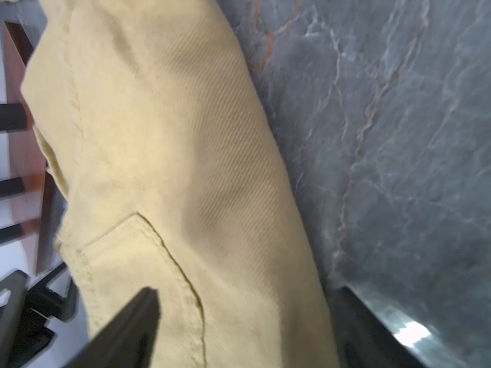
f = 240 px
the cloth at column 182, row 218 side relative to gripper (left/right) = left
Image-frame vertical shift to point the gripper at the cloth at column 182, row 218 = up
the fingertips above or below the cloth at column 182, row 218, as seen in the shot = below
